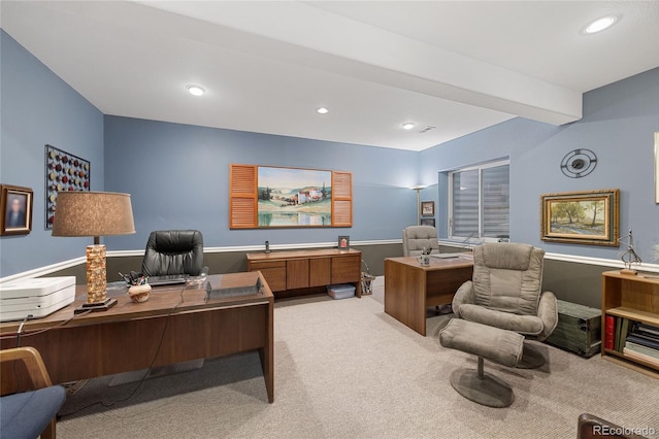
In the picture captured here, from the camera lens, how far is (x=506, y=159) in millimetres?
3752

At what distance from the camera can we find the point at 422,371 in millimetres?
2157

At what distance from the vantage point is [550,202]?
307 centimetres

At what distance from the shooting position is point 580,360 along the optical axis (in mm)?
2305

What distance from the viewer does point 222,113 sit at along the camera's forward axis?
3344 mm

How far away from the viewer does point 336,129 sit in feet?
12.9

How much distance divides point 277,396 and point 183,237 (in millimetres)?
1986

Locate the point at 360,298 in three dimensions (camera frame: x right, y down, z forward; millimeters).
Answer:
(485, 1233, 4078)

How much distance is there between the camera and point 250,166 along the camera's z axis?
403cm

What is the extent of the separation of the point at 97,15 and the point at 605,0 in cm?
300

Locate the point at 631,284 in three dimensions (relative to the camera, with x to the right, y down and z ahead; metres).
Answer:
(2.78, 0.60, 2.39)

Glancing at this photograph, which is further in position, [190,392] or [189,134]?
[189,134]

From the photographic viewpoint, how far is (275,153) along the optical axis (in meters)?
4.19

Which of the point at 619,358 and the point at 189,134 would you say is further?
the point at 189,134

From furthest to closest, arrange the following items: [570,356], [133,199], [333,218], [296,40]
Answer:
[333,218] → [133,199] → [570,356] → [296,40]

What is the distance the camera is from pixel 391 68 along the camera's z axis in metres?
1.92

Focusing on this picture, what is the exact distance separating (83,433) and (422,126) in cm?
448

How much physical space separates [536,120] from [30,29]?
4.58m

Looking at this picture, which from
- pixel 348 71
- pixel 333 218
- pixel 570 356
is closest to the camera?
pixel 348 71

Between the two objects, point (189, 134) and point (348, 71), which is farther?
point (189, 134)

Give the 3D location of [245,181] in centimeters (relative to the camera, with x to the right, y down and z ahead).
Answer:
(-129, -58, 402)

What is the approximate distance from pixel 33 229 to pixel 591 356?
492 centimetres

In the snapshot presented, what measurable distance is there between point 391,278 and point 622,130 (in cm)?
274
